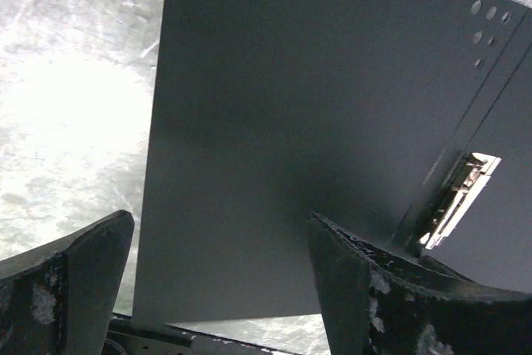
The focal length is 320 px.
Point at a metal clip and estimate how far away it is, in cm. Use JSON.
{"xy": [471, 179], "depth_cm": 27.2}
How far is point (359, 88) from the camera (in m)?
0.230
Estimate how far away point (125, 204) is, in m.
0.262
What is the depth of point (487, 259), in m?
0.333
